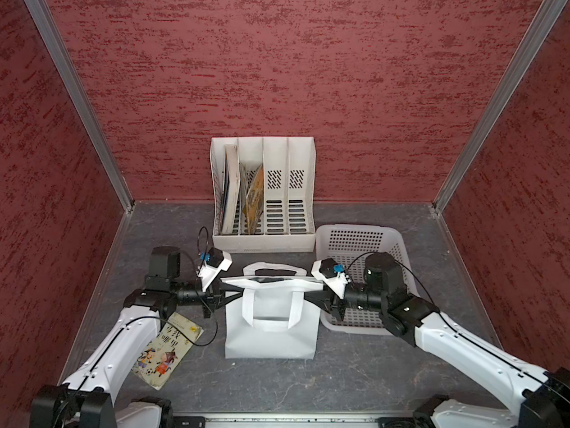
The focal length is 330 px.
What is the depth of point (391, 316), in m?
0.613
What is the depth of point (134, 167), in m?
1.151
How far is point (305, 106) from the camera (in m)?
0.966
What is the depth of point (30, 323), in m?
0.765
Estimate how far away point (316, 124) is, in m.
1.015
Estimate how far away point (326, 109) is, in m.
0.972
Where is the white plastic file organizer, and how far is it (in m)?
(259, 186), 1.041 m
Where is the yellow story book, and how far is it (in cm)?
(252, 181), 96.7 cm
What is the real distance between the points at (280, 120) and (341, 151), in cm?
23.8
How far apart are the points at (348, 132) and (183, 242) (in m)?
0.656
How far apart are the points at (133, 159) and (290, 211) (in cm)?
58.0
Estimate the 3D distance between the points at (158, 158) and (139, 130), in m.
0.113
